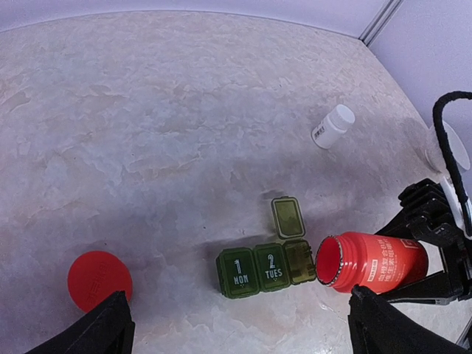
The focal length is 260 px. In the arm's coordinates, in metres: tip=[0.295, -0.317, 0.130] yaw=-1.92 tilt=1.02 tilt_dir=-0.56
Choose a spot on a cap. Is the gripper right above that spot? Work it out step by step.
Cap: at (99, 274)
Where the gripper would land: (192, 311)
Gap right in the image ≈ -0.076 m
Gap up in the image ≈ 0.021 m
Image right, in the arm's axes = (cos(yaw), sin(yaw)) = (cos(-1.92), sin(-1.92)) = (-0.342, -0.940)
Image up, in the arm's axes = (-sin(yaw), cos(yaw)) = (0.940, -0.342)
Move = gap right * image right + gap up * image up = -0.076 * (-0.342, -0.940) + 0.021 * (0.940, -0.342) = (0.046, 0.064) m
Goal = tip + move = (0.295, -0.317) + (0.046, 0.064) = (0.341, -0.253) m
Length of the move = sqrt(0.046^2 + 0.064^2) = 0.079 m
Lined up (within 0.02 m)? 0.079 >= 0.02, so no
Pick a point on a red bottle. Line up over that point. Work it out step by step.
Red bottle: at (382, 263)
Where the gripper would land: (192, 311)
Gap right in the image ≈ 0.131 m
Gap up in the image ≈ 0.024 m
Image right, in the arm's axes = (cos(yaw), sin(yaw)) = (cos(-1.92), sin(-1.92)) = (-0.342, -0.940)
Image up, in the arm's axes = (-sin(yaw), cos(yaw)) = (0.940, -0.342)
Move = gap right * image right + gap up * image up = 0.131 * (-0.342, -0.940) + 0.024 * (0.940, -0.342) = (-0.022, -0.131) m
Goal = tip + move = (0.295, -0.317) + (-0.022, -0.131) = (0.273, -0.448) m
Length of the move = sqrt((-0.022)^2 + (-0.131)^2) = 0.133 m
Lined up already (within 0.02 m)? 0.133 >= 0.02, so no
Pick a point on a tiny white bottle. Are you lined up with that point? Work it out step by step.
Tiny white bottle: at (340, 119)
Where the gripper would land: (192, 311)
Gap right in the image ≈ 0.153 m
Gap up in the image ≈ 0.199 m
Image right, in the arm's axes = (cos(yaw), sin(yaw)) = (cos(-1.92), sin(-1.92)) = (-0.342, -0.940)
Image up, in the arm's axes = (-sin(yaw), cos(yaw)) = (0.940, -0.342)
Move = gap right * image right + gap up * image up = 0.153 * (-0.342, -0.940) + 0.199 * (0.940, -0.342) = (0.135, -0.212) m
Goal = tip + move = (0.295, -0.317) + (0.135, -0.212) = (0.430, -0.529) m
Length of the move = sqrt(0.135^2 + (-0.212)^2) = 0.251 m
Lined up (within 0.02 m)? 0.251 >= 0.02, so no
